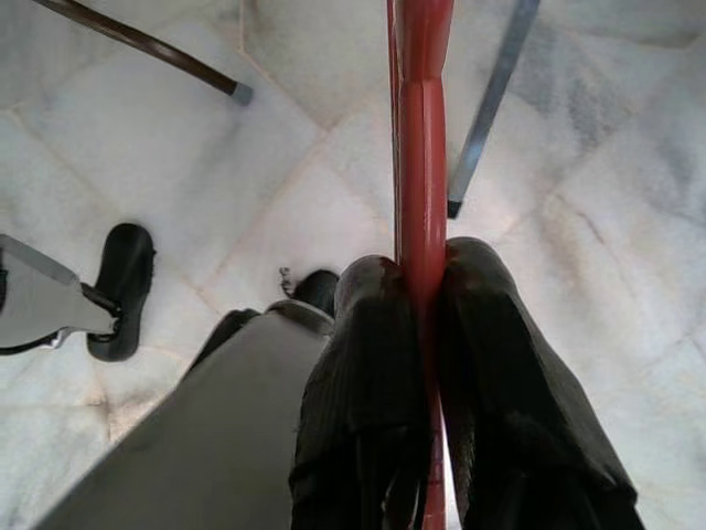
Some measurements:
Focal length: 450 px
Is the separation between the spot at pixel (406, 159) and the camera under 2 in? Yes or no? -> No
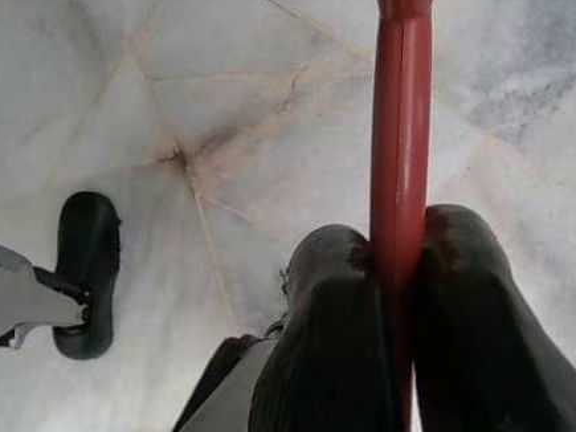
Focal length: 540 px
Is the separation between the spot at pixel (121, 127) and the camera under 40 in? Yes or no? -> Yes
